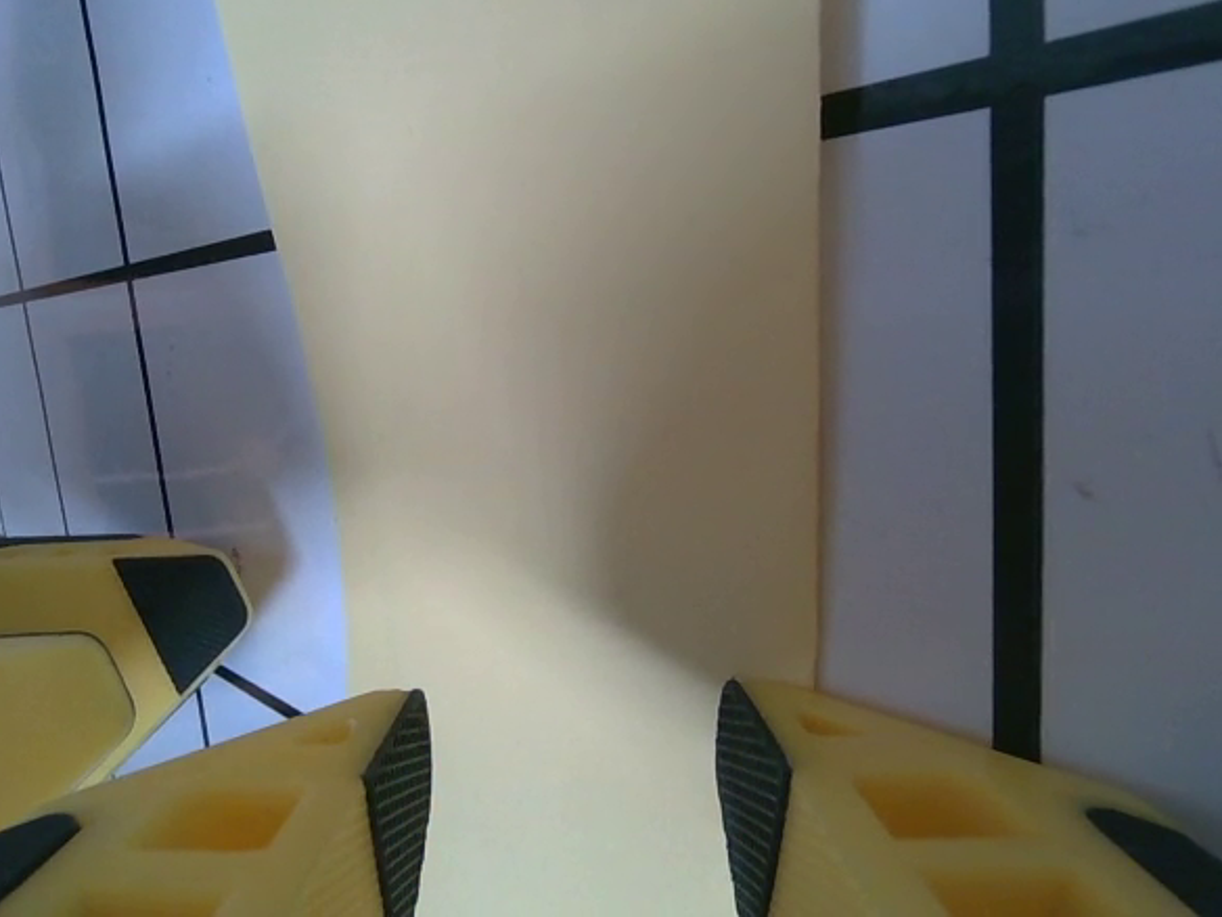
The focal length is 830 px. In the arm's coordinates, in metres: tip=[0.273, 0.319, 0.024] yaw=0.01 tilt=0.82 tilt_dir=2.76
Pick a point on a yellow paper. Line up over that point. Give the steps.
Yellow paper: at (532, 126)
Where the gripper would land: (658, 682)
Gap right in the image ≈ -0.017 m
Gap up in the image ≈ 0.068 m
Image right, in the arm's axes = (cos(yaw), sin(yaw)) = (cos(0.01), sin(0.01)) = (1.000, 0.010)
Image up, in the arm's axes = (-sin(yaw), cos(yaw)) = (-0.010, 1.000)
Move = gap right × image right + gap up × image up = -0.017 × (1.000, 0.010) + 0.068 × (-0.010, 1.000) = (-0.018, 0.068) m
Goal = tip + move = (0.273, 0.319) + (-0.018, 0.068) = (0.255, 0.387) m
Length of the move = √((-0.018)² + 0.068²) = 0.070 m
Lined up before the move (within 0.02 m)? 0.070 ≥ 0.02, so no
